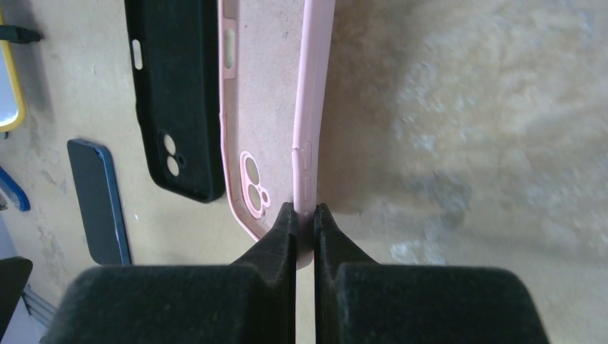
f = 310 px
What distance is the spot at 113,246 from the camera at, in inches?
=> 12.8
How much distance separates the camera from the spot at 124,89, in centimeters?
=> 25.2
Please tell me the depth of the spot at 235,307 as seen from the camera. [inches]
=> 1.3
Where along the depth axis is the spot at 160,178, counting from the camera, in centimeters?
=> 25.3
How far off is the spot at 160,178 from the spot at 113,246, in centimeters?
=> 13.4
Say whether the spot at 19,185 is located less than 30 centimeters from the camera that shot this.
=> No
